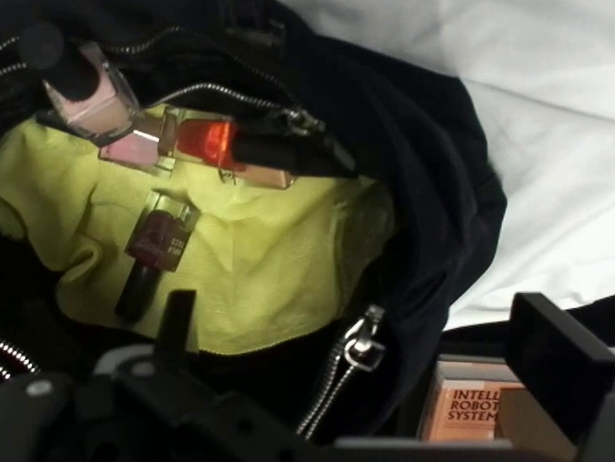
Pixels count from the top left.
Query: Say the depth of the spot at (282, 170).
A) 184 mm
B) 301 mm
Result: B
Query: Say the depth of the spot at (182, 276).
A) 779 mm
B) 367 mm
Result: B
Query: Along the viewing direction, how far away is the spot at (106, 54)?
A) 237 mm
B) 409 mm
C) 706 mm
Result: A
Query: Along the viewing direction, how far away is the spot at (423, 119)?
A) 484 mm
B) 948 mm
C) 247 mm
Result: C
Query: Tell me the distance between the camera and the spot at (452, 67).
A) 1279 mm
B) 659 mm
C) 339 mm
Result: C
